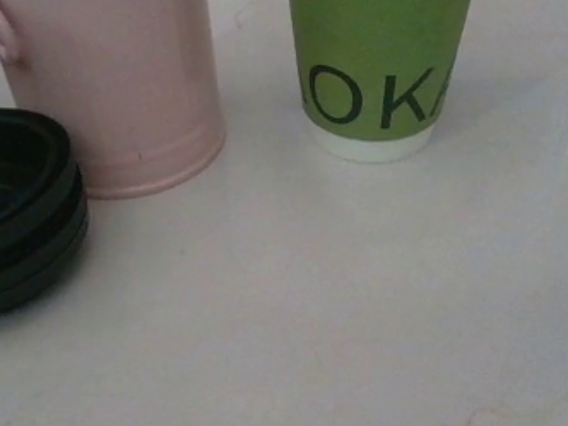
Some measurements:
Estimate how far the point at <320, 127> lies from the point at <115, 64> in the physical scene. Measure in inches. Answer in a sentence.
I'd say 3.8 inches.

What distance separates the point at <385, 185> from the point at <245, 349>, in inches? Tell me briefly.
Around 4.2 inches.

Give me the depth of the point at <481, 219>. Measure in inches. Tell me briefly.
About 11.0 inches.

Check whether the point at <385, 185> lies at a greater depth than the point at <161, 293>.
yes

depth of the point at <320, 127>
Measure in inches. Answer in a sentence.
The depth is 12.3 inches.

Tell me how far into the scene the point at <113, 278> sits, measured from the camera. Measure in inches. Answer in a sentence.
The depth is 10.3 inches.

What is the true 3D distance from the point at <481, 219> to the point at <161, 293>, in inches? Tell me briefly.
Roughly 5.3 inches in a straight line.

